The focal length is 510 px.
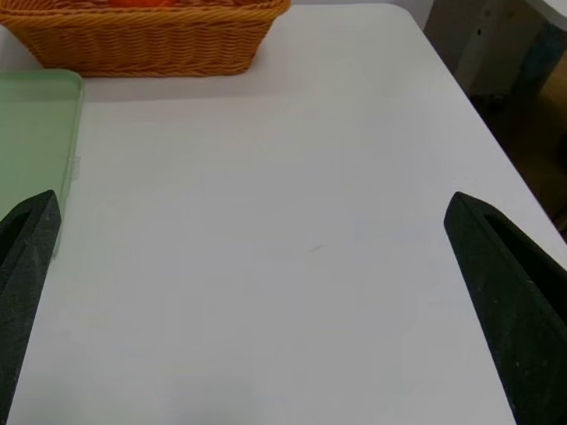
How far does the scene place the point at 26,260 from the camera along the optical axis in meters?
0.094

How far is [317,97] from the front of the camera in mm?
541

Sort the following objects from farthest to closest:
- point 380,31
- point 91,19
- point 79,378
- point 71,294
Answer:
1. point 380,31
2. point 91,19
3. point 71,294
4. point 79,378

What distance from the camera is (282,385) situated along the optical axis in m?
0.323

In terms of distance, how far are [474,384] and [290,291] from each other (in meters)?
0.133

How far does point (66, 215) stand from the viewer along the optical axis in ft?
1.287

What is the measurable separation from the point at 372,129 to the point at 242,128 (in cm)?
12.7

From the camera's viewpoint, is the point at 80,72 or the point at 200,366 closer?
the point at 200,366

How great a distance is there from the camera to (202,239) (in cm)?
39.5

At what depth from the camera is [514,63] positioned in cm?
185.4

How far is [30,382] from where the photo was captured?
0.978ft

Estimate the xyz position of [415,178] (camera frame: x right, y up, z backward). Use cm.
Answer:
(11.5, 3.0, -47.3)

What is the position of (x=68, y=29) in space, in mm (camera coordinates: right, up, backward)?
(-204, 174, -459)

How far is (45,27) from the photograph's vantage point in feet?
1.454

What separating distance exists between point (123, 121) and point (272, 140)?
0.478 feet

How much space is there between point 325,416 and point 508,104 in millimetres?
1916

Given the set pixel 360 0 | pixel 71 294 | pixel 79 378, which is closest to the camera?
pixel 79 378

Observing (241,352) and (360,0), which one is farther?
(360,0)

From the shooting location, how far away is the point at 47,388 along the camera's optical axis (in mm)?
298

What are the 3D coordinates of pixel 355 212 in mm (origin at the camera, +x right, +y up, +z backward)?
(58, -1, -435)

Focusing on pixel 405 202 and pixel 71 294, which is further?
pixel 405 202

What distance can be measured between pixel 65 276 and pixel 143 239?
0.066 metres

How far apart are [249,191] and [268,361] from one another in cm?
15.8
